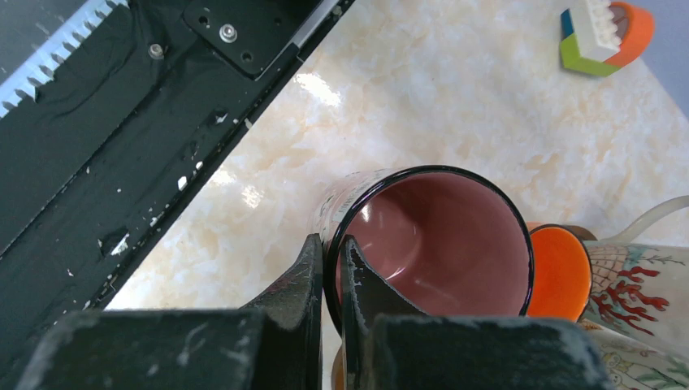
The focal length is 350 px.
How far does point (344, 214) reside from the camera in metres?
0.126

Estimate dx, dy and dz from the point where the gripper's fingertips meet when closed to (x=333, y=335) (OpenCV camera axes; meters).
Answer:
(0.000, 0.028, -0.026)

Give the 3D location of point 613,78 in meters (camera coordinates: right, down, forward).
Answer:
(0.322, -0.143, 0.417)

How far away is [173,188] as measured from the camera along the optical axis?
0.870 feet

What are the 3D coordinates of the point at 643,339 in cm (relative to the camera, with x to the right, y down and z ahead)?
(24.4, 11.5, 28.3)

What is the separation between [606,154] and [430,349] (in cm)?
49.2

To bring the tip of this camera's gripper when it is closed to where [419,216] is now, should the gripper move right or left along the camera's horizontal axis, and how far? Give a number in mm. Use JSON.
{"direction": "right", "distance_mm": 48}

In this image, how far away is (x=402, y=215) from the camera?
21.5 cm

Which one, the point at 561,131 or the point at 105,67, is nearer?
the point at 105,67

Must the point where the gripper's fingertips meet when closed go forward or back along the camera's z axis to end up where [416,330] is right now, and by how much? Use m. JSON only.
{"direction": "back", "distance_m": 0.116}

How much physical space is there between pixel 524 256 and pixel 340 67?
228 millimetres

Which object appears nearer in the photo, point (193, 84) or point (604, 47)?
point (193, 84)

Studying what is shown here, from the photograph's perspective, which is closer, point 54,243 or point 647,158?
point 54,243

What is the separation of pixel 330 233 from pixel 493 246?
0.079 meters

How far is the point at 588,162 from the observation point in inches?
15.92

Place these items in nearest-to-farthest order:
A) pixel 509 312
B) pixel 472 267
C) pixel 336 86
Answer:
pixel 509 312
pixel 472 267
pixel 336 86

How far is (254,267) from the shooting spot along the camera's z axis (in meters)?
0.286

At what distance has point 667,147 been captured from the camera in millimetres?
449

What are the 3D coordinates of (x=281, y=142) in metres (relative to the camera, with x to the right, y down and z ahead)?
(-0.053, -0.046, 0.292)

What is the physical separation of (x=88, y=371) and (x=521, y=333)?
0.128 feet

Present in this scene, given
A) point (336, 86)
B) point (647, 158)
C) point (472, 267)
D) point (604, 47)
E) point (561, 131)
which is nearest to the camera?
point (472, 267)

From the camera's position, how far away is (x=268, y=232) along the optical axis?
0.289 meters

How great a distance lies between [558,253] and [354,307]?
0.919ft

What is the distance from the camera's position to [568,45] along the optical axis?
377 millimetres

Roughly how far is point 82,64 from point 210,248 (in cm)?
15.7

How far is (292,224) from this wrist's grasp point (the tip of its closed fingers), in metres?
0.152

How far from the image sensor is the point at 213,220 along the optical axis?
0.276m
